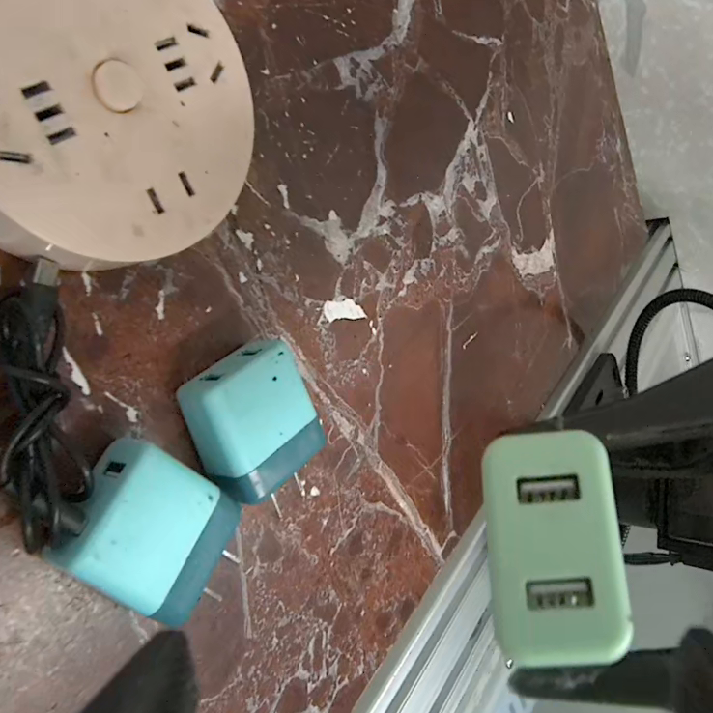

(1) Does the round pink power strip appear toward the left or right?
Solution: left
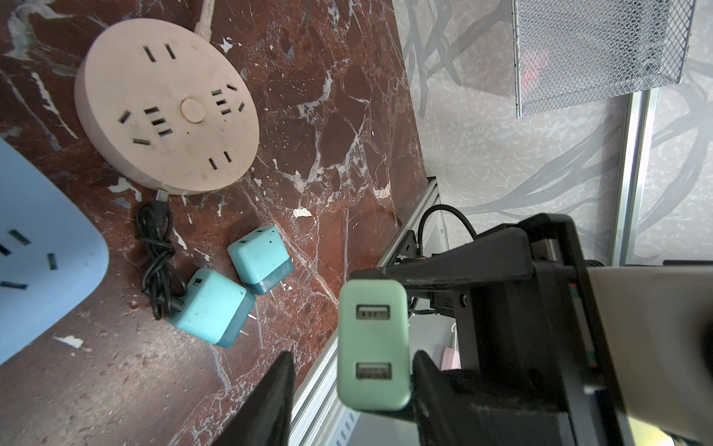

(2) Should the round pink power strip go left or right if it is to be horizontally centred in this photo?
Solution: right
